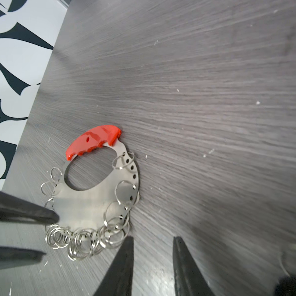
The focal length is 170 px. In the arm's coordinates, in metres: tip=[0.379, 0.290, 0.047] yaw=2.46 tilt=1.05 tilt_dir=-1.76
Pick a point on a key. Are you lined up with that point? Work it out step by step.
Key: at (291, 285)
Going straight down, the gripper lands at: (177, 240)
Error right in the picture ≈ 0.059 m
Error up in the picture ≈ -0.015 m
Picture right, in the arm's axes = (cos(yaw), sin(yaw)) = (cos(2.46), sin(2.46)) = (-0.777, 0.630)
Picture up, in the arm's axes = (-sin(yaw), cos(yaw)) = (-0.630, -0.777)
Move = error right × picture right + error up × picture up = 0.059 × (-0.777, 0.630) + (-0.015) × (-0.630, -0.777) = (-0.036, 0.049) m
New position = tip + move = (0.379, 0.290) + (-0.036, 0.049) = (0.343, 0.339) m
Distance to move = √((-0.036)² + 0.049²) = 0.061 m
Lined up (within 0.02 m)? 0.061 ≥ 0.02, so no
